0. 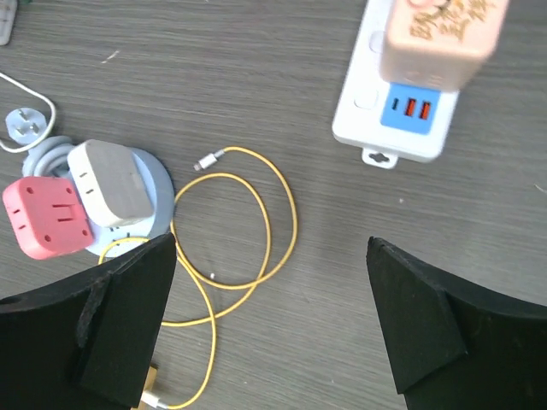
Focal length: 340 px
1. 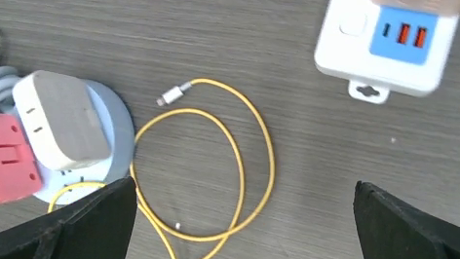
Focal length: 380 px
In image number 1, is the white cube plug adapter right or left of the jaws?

left

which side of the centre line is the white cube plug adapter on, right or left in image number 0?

left

